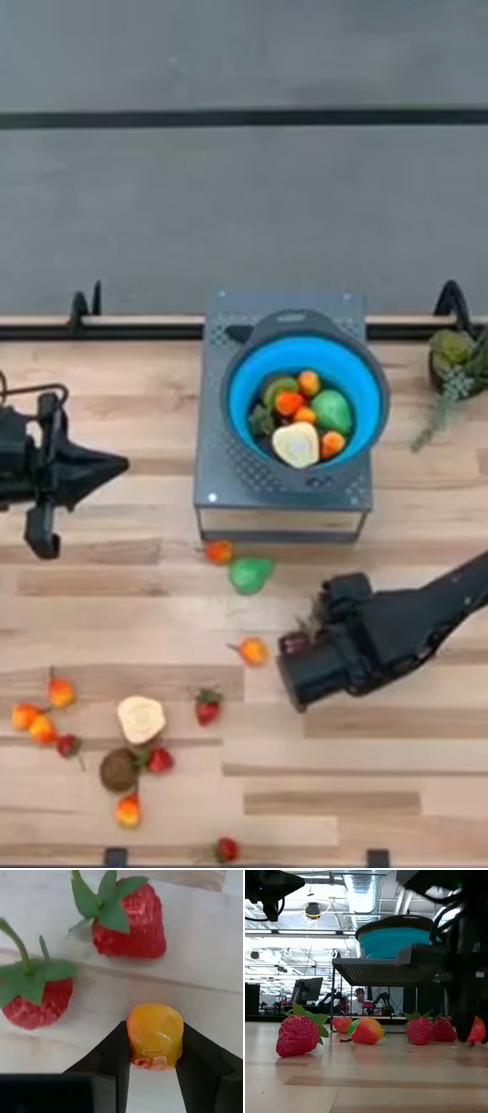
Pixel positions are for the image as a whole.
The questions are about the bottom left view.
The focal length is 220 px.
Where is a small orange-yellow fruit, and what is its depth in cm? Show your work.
Location: (154, 1036)
Edges: (155, 1003), (155, 1069)
Apparent size = 1069 - 1003 = 66 px
Real size ≈ 2.7 cm
Distance from the camera = focal length * real size / apparent size = 220 * 2.7 / 66 = 9.0 cm
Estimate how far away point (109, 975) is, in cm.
11.1
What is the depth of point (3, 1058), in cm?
12.2
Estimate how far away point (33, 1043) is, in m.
0.12
